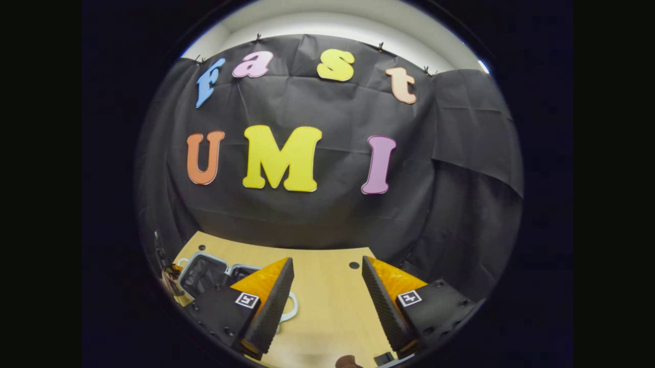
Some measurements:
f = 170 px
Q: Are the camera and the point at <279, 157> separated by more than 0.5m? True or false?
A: true
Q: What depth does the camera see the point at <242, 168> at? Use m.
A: 0.713
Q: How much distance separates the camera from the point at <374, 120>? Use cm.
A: 69.2
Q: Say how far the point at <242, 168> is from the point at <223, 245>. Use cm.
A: 49.2
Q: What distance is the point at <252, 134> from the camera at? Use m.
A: 0.660
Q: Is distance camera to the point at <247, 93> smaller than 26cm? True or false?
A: false
